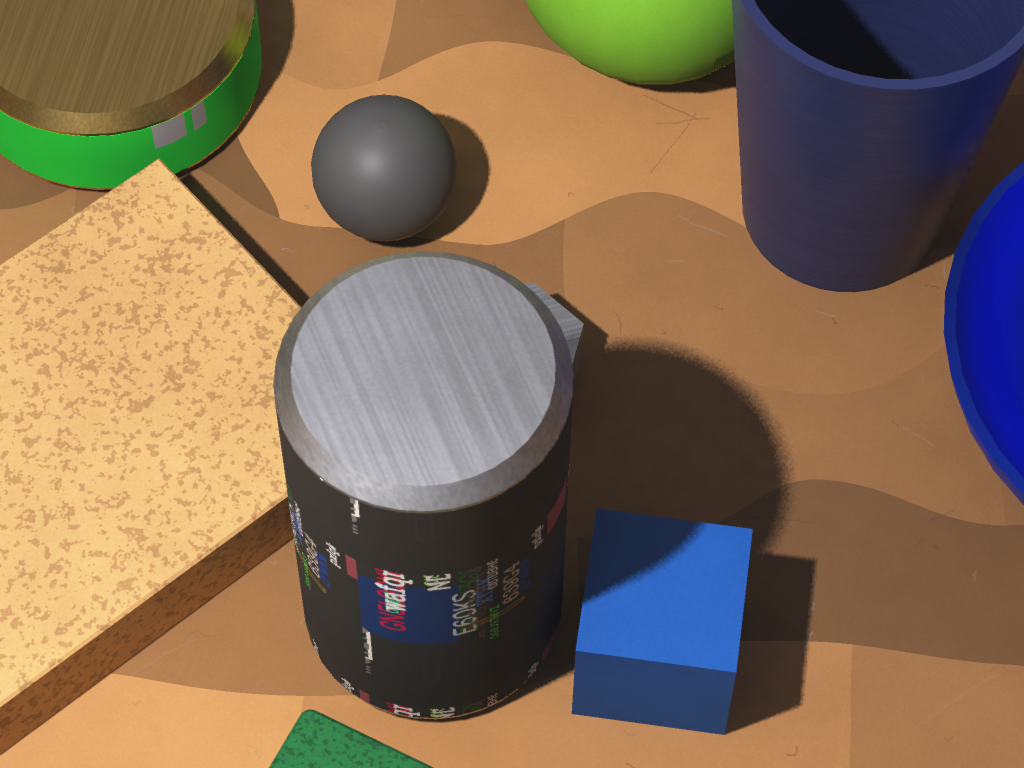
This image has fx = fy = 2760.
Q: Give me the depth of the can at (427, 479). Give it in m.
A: Somewhere near 0.590 meters.
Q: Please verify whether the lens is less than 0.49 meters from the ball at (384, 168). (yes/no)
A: No
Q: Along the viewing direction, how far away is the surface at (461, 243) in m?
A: Looks like 0.765 meters.
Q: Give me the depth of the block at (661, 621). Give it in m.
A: It's about 0.666 meters away.
